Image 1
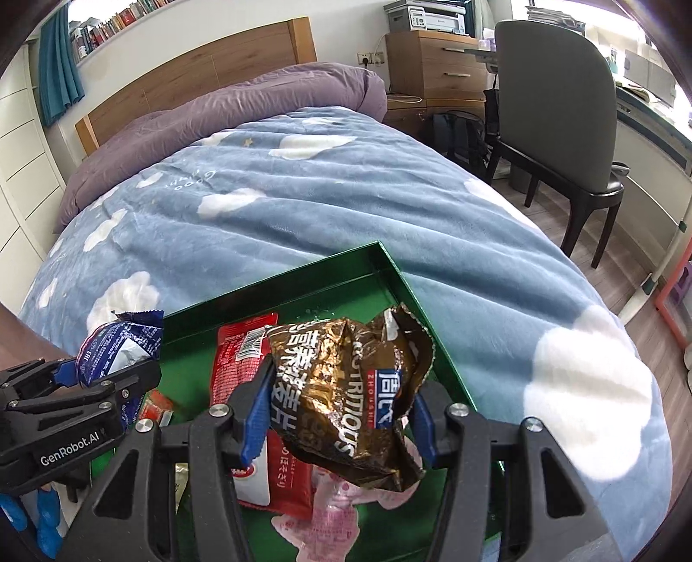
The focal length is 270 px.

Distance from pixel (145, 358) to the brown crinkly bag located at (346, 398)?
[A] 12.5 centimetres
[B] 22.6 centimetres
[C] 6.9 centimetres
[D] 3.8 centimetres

A

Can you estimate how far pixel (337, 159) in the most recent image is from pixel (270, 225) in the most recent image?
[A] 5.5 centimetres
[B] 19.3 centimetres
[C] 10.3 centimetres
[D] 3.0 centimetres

B

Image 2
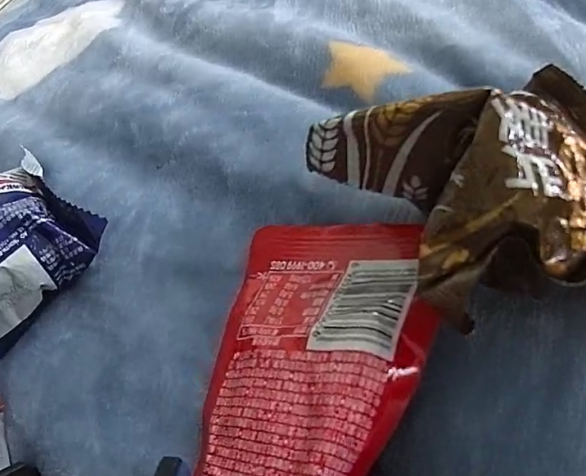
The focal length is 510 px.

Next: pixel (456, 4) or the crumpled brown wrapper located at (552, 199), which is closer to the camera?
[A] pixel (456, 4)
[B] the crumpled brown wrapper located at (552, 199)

B

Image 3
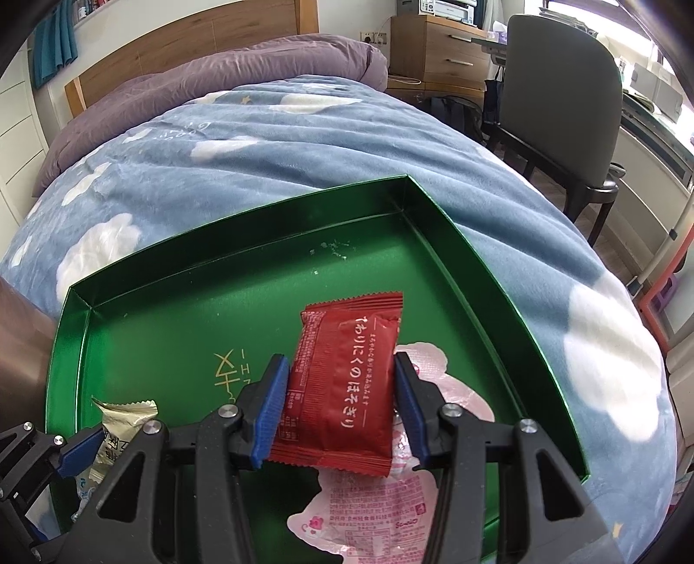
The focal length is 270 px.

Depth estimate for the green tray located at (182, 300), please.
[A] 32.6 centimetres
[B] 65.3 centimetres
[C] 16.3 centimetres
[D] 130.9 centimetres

C

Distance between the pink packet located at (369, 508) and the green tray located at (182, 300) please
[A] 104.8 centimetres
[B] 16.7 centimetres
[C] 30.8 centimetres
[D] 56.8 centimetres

B

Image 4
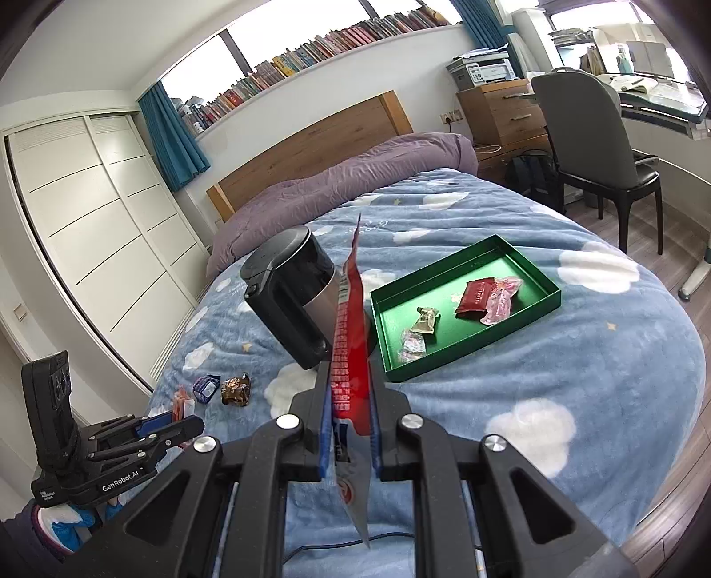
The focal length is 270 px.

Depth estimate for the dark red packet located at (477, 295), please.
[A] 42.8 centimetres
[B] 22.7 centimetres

A

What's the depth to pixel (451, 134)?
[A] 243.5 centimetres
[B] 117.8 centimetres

B

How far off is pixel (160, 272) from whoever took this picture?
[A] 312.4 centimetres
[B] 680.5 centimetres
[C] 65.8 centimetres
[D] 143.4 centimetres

D

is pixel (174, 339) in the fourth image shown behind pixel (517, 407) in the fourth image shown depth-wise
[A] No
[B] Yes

B

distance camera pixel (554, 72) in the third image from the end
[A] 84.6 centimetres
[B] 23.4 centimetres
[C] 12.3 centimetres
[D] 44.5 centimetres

C

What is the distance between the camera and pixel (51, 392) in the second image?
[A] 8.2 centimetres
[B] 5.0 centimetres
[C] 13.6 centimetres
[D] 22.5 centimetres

C

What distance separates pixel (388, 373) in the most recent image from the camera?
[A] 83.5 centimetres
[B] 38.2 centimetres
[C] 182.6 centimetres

B

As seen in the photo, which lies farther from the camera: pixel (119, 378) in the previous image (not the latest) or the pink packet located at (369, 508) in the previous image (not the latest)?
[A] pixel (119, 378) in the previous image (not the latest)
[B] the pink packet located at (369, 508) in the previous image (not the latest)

A

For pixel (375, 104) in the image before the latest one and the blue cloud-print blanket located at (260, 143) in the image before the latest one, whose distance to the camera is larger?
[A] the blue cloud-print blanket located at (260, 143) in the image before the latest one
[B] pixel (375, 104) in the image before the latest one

B

